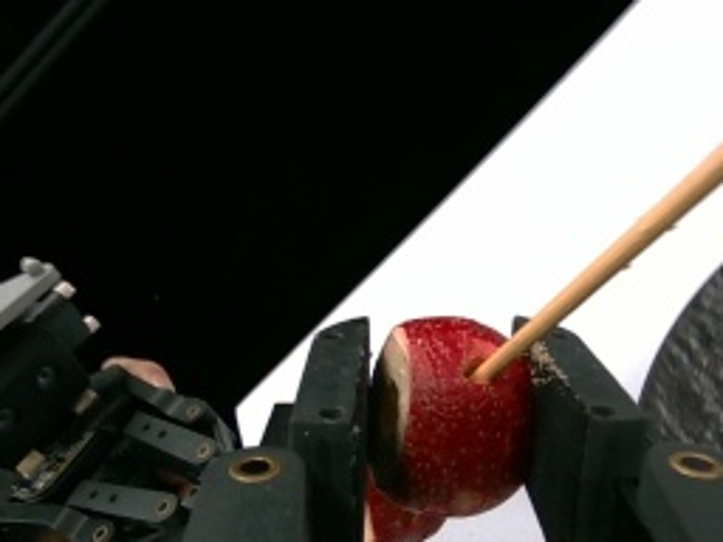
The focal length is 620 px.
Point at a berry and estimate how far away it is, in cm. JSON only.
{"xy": [447, 416], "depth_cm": 8.7}
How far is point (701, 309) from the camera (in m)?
0.22
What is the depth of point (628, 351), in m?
0.26
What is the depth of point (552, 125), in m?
0.46
